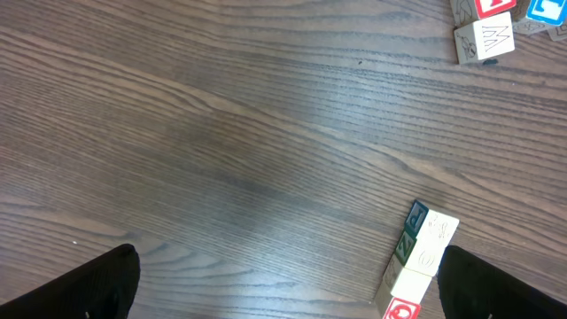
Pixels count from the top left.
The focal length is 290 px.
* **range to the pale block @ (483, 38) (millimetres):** 228
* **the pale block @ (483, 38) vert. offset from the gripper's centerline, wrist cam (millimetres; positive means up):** +59
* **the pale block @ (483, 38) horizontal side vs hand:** right
